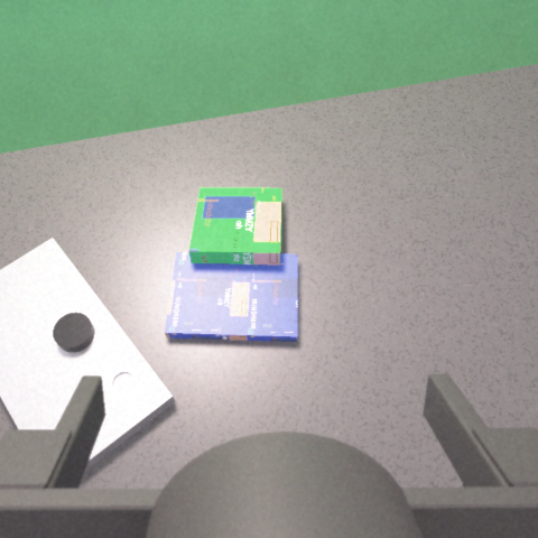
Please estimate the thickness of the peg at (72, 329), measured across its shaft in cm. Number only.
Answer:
3.2
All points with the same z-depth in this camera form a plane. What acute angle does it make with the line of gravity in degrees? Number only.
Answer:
58
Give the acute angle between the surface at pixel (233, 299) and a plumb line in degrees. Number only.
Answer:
90
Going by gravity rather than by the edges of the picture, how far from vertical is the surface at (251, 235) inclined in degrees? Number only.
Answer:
81
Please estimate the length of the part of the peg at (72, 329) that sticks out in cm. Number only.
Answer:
1.0
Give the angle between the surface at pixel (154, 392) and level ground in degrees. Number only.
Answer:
0
